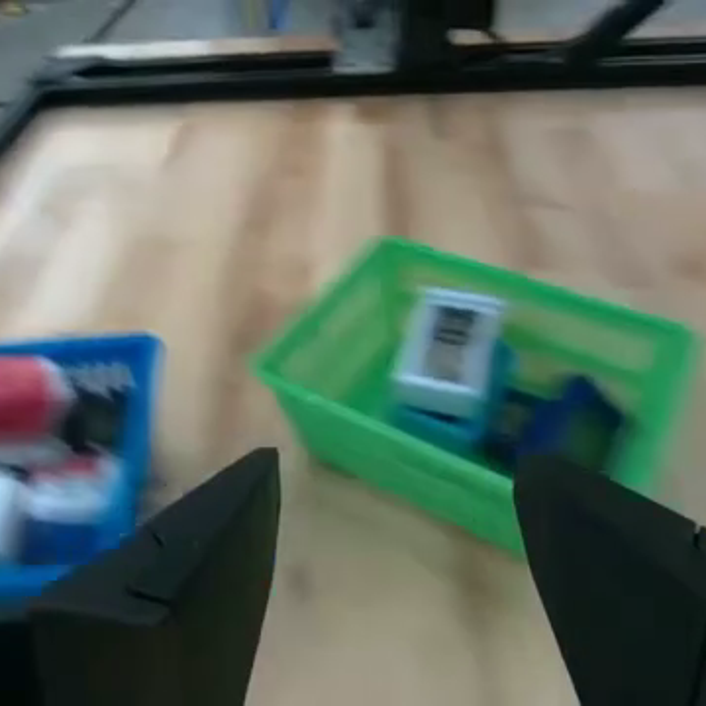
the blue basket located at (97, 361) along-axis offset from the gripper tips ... 15.6 centimetres.
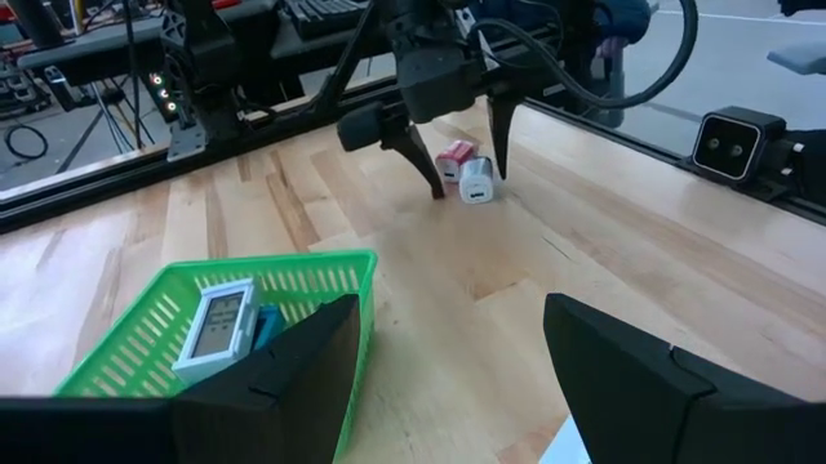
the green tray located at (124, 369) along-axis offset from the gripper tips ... 9.9 centimetres.
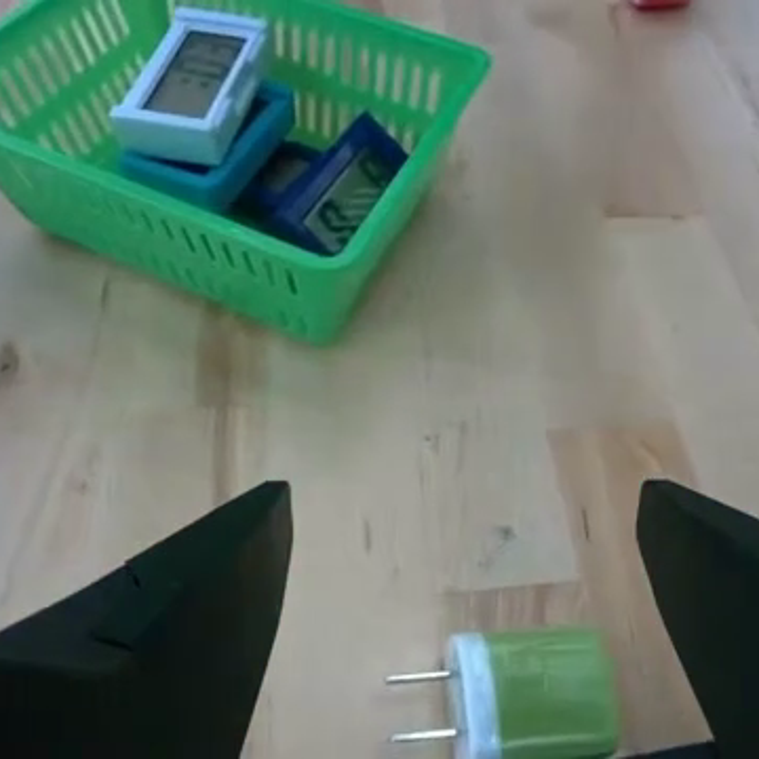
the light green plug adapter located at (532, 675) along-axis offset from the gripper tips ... 2.1 centimetres.
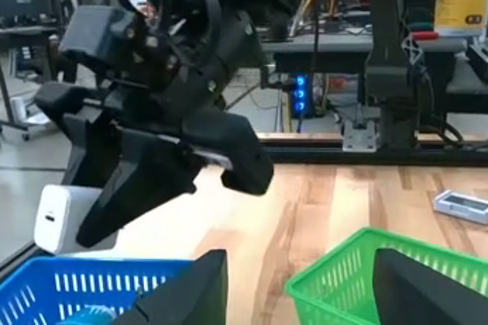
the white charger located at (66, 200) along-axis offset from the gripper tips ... 15.6 centimetres.
